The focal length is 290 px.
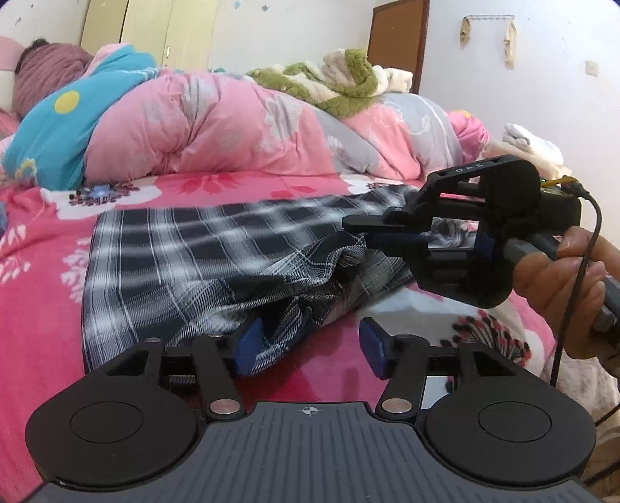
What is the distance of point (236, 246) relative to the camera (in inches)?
10.46

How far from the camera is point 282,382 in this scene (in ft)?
0.509

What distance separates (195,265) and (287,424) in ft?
0.629

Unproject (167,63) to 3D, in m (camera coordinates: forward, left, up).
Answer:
(1.607, 1.060, 1.414)

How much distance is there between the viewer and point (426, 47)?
6.162 feet

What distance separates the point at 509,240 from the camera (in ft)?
0.545

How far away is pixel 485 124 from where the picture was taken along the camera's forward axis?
1585 mm

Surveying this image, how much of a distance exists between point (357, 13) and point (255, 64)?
51.91 inches

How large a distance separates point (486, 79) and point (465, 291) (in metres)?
2.096

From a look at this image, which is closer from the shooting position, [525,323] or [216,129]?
[525,323]

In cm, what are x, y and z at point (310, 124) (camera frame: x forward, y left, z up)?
(60.1, 0.1, 29.1)

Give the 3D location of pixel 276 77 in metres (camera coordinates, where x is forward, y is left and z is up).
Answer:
(0.627, 0.087, 0.445)

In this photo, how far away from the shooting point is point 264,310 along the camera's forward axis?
0.524 ft

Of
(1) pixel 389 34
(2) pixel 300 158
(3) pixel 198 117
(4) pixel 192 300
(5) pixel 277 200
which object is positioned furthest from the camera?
(1) pixel 389 34

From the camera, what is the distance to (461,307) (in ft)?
0.792

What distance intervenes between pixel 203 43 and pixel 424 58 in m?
1.809

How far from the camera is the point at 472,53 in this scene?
1.499 metres

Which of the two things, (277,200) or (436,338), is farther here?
(277,200)

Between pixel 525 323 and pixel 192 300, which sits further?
pixel 525 323

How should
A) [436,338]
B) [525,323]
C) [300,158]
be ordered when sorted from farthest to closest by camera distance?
[300,158]
[525,323]
[436,338]

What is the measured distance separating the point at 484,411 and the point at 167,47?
7.946 ft

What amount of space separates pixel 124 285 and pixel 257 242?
13.6 centimetres

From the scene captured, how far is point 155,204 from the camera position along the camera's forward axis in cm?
39.9
